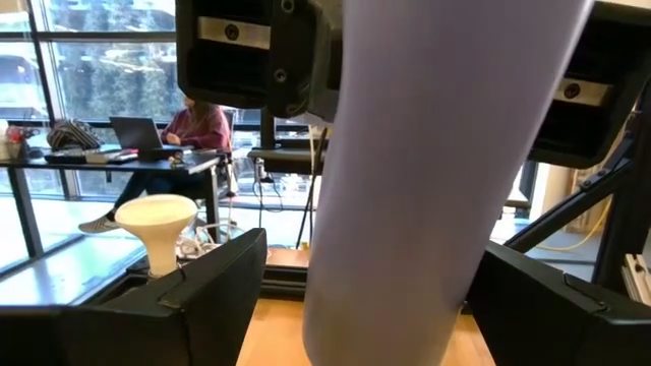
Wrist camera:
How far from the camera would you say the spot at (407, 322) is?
approximately 0.08 m
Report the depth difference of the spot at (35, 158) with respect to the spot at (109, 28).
approximately -1.16 m
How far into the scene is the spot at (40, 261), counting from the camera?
approximately 2.30 m
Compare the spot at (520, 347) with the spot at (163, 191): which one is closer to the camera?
the spot at (520, 347)
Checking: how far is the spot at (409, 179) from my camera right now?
approximately 0.06 m
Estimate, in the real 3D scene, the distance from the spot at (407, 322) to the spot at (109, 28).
approximately 3.85 m
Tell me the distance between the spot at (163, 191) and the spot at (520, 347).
approximately 2.04 m
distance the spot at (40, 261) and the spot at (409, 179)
approximately 3.08 m
